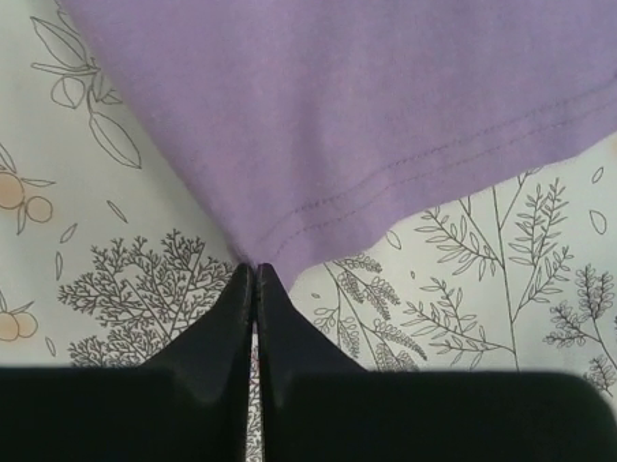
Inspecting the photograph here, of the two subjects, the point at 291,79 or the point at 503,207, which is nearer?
the point at 291,79

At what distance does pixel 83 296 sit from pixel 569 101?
169 mm

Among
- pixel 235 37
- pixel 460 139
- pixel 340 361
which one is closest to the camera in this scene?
pixel 340 361

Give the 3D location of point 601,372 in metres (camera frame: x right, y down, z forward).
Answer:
(0.118, 0.057, 0.229)

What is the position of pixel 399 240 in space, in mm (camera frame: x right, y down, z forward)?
(30, 3, 186)

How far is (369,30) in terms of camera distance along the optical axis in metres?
0.157

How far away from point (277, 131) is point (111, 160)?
0.051 meters

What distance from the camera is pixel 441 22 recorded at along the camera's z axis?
160 millimetres

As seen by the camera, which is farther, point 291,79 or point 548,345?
point 548,345

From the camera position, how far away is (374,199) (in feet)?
0.583

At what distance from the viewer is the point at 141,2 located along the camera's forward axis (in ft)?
0.458

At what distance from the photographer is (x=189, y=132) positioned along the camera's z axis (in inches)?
6.13

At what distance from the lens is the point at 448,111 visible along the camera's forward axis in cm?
17.1

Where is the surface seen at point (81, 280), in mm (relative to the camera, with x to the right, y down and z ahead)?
(-73, 16, 168)

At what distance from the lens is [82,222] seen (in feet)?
0.526

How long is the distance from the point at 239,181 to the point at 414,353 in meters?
0.095

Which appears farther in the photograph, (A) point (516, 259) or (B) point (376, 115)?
(A) point (516, 259)

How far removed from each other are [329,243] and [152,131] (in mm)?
68

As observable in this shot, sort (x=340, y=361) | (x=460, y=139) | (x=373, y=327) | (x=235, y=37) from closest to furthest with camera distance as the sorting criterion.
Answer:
(x=340, y=361) → (x=235, y=37) → (x=460, y=139) → (x=373, y=327)

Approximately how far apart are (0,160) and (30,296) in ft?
0.150

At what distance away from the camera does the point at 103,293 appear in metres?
0.171

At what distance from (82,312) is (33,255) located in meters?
0.025

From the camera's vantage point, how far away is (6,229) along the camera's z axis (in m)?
0.156
